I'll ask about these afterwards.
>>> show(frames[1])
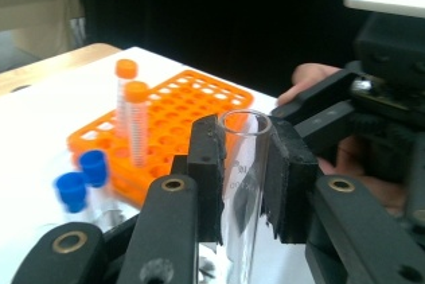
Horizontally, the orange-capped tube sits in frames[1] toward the left.
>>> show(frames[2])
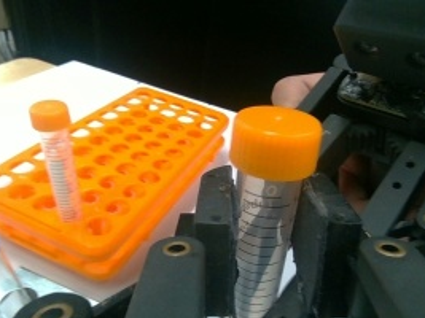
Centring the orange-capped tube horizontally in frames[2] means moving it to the right.
